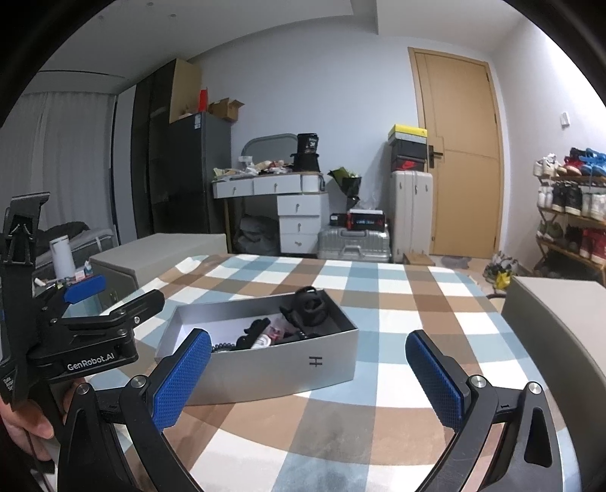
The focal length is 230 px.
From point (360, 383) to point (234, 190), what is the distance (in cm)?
190.1

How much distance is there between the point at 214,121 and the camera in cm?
181.5

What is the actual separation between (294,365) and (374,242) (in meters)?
1.339

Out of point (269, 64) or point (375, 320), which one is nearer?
point (375, 320)

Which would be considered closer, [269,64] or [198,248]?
[198,248]

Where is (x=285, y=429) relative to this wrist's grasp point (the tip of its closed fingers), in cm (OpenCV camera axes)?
(-2.2, 10.5, 3.2)

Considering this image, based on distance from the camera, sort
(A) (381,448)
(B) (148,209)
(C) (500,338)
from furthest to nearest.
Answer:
(B) (148,209) > (C) (500,338) > (A) (381,448)

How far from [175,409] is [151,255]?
23.83 inches

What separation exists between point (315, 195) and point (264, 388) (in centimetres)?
163.9

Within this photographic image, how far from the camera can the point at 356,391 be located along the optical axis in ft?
0.663

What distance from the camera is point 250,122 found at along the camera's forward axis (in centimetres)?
204.6

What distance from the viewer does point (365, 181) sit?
199.9 centimetres

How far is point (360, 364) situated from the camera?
0.239m

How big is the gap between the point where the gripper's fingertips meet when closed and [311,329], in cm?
12.9

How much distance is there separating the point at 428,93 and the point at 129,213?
11.856ft

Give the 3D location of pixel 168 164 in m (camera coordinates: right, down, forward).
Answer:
(-1.430, -0.999, 1.901)

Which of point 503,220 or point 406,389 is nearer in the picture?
point 406,389

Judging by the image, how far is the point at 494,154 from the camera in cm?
154.9

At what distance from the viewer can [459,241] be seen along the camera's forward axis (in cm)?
193.7

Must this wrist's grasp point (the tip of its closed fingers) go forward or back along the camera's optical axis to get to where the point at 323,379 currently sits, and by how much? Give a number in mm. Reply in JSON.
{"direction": "forward", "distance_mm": 75}

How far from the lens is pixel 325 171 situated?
6.719ft

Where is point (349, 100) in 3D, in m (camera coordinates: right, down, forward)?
(0.369, -1.521, 1.768)

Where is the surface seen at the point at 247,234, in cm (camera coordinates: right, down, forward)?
(-56.8, -26.4, 205.7)

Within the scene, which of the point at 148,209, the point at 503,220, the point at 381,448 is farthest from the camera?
the point at 148,209

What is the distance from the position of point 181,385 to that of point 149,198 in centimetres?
285.2

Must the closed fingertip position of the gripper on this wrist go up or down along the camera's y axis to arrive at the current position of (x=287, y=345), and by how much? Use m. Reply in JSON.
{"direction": "down", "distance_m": 0.031}

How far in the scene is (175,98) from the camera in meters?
1.722
